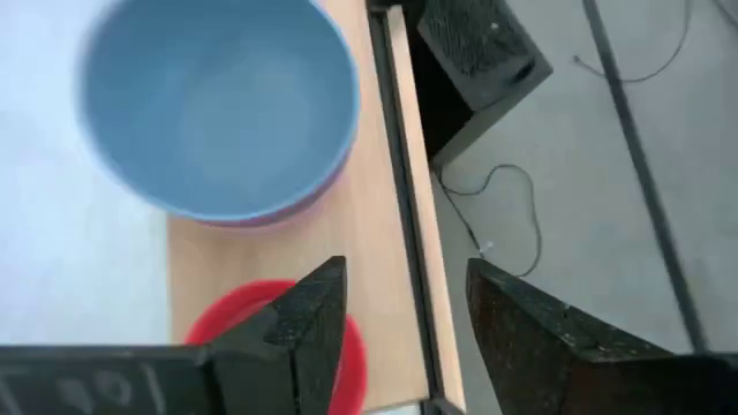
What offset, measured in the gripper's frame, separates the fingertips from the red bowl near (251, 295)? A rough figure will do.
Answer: 9 centimeters to the left, then 9 centimeters down, then 12 centimeters forward
